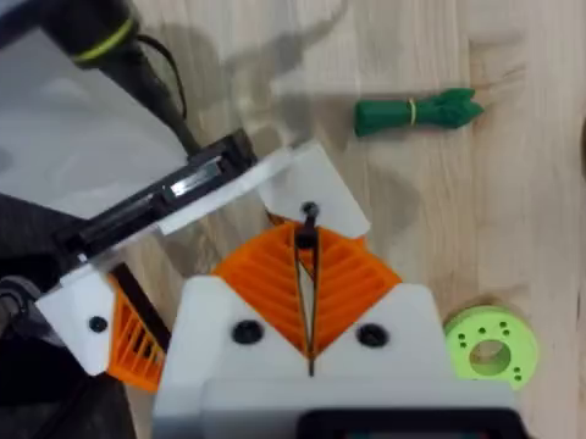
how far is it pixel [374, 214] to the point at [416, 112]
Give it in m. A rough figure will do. 0.10
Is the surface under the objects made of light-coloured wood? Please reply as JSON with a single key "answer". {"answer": "yes"}
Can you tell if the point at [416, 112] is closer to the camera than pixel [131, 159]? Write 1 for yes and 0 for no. 0
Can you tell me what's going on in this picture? A gripper with orange ribbed fingers and white parts is held over a light wooden surface, where a dark green bundle-like object with a yellowish band and a lime-green ring with holes are lying.
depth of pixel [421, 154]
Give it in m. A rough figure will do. 0.39
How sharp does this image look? Somewhat soft and blurry
